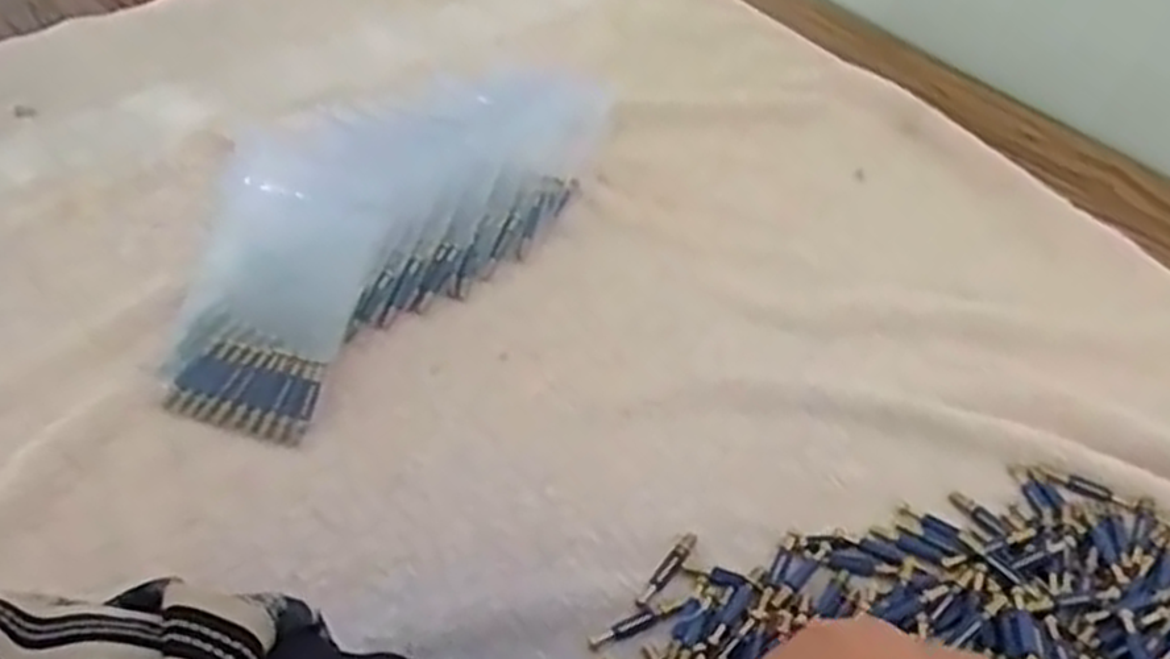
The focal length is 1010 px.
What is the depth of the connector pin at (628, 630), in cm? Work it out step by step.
Edges: (589, 647), (680, 606)
True size ≈ 3.8 cm
Size in the image = sqrt((680 - 589)^2 + (647 - 606)^2) = 100 px
Distance = focal length * true size / size in the image = 1010 * 3.8 / 100 = 38.4 cm
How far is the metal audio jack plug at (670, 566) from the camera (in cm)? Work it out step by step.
Edges: (695, 534), (638, 607)
True size ≈ 3.7 cm
Size in the image = sqrt((695 - 638)^2 + (607 - 534)^2) = 93 px
Distance = focal length * true size / size in the image = 1010 * 3.7 / 93 = 40.2 cm
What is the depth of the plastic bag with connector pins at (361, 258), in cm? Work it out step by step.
Edges: (165, 406), (563, 76)
True size ≈ 26.3 cm
Size in the image = sqrt((563 - 165)^2 + (406 - 76)^2) = 517 px
Distance = focal length * true size / size in the image = 1010 * 26.3 / 517 = 51.4 cm
